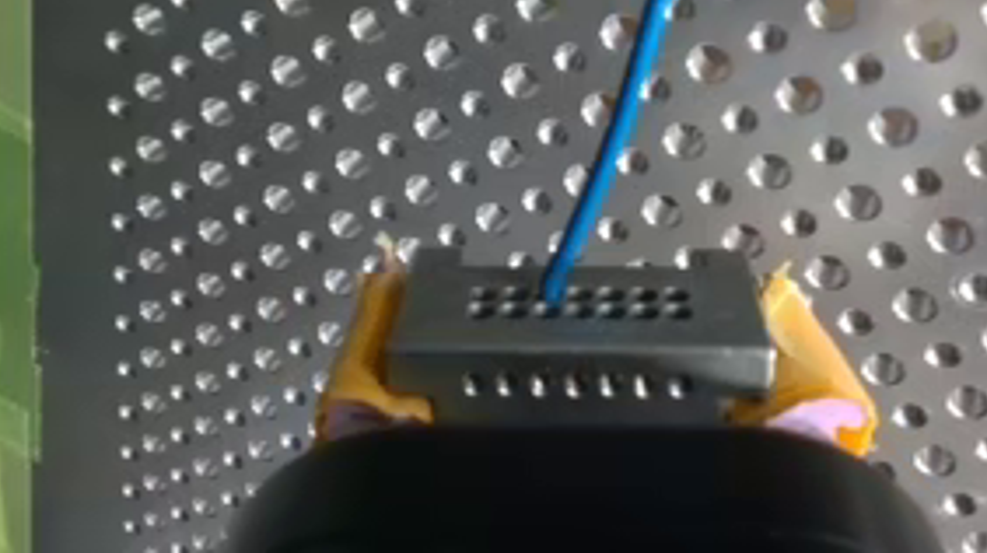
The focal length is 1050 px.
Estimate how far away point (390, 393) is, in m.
0.12
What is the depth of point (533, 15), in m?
0.24
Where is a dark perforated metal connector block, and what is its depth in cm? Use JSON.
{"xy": [638, 355], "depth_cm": 11.3}
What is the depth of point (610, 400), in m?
0.12
